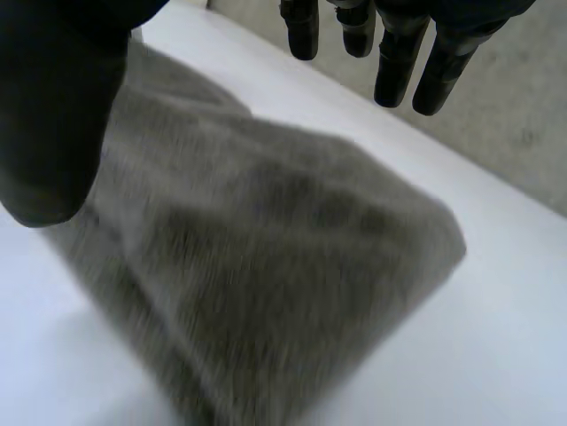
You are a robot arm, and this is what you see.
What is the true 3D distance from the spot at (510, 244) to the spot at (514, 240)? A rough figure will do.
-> 2 cm
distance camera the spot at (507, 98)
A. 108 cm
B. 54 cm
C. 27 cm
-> B
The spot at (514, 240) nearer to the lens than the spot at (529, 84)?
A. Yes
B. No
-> A
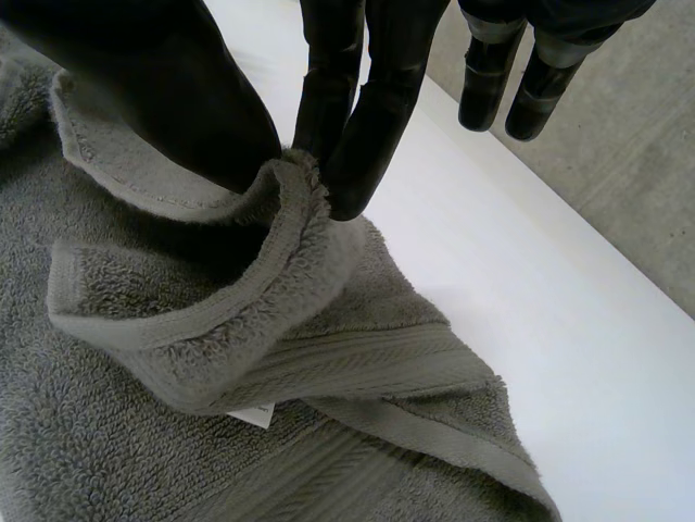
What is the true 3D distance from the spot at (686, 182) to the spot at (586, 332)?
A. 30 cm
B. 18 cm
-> A
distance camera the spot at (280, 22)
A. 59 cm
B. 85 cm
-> A
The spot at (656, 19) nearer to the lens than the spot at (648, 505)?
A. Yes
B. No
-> B
